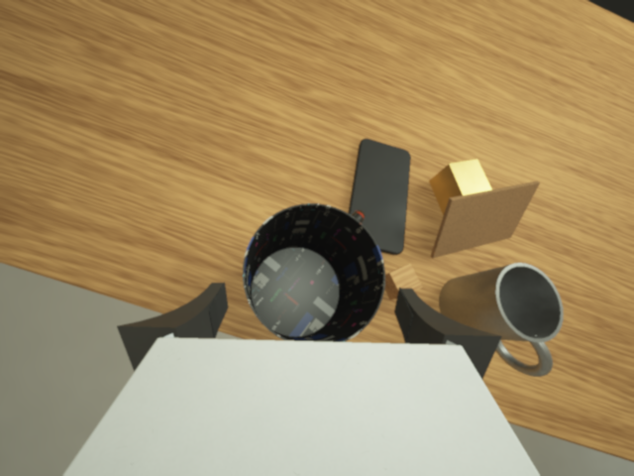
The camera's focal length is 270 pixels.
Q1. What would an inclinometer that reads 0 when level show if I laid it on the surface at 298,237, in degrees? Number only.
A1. 89

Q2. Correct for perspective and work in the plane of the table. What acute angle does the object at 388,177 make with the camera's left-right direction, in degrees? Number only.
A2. 79

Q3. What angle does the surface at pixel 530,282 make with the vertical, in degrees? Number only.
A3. 0

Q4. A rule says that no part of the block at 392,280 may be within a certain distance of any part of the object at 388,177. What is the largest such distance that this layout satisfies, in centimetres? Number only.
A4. 1.5

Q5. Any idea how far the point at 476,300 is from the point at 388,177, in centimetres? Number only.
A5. 17.0

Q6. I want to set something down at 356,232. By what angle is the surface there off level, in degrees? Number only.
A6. 90

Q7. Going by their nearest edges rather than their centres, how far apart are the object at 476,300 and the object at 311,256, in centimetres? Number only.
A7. 11.7

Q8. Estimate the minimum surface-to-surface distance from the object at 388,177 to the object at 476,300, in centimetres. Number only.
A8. 6.3

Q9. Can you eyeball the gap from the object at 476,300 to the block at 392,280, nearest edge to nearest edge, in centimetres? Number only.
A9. 3.7

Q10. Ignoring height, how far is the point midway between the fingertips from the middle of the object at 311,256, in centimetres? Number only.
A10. 2.0

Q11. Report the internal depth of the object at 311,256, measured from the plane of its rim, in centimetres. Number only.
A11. 11.0

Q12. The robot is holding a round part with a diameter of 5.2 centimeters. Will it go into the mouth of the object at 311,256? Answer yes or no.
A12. Yes

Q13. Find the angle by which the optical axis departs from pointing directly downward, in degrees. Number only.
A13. 21

